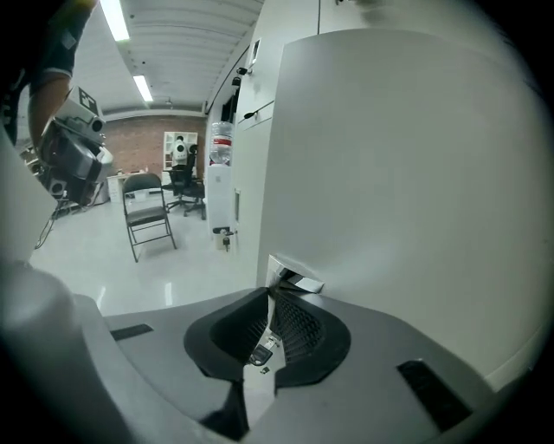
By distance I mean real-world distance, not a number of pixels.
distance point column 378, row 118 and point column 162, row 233 213.3 cm
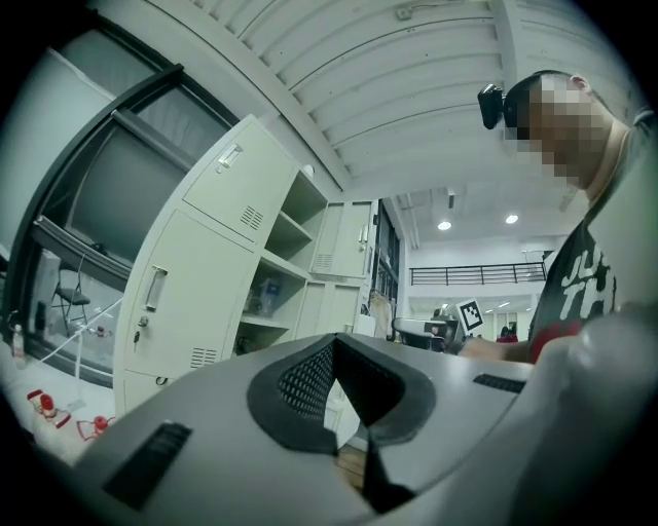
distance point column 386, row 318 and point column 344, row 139 272.6 cm
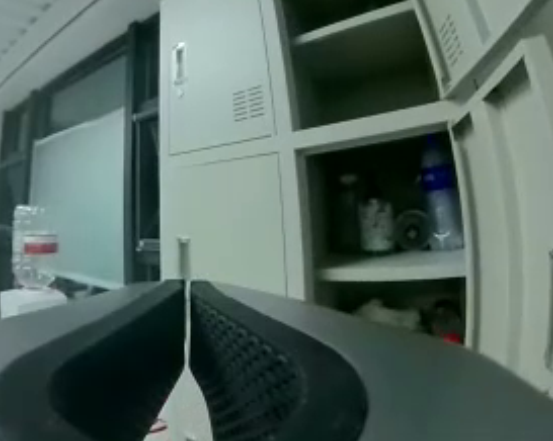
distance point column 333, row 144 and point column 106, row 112 210.0 cm
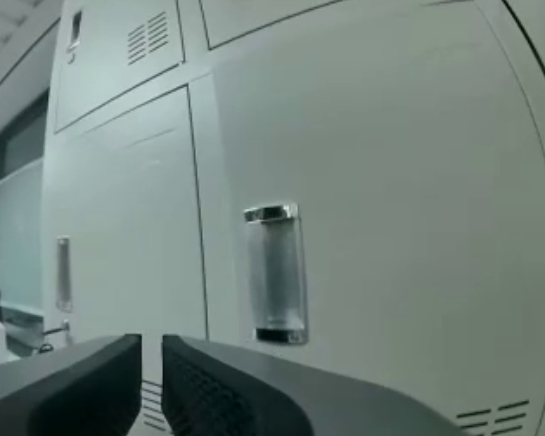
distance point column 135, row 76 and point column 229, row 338 31.9 cm
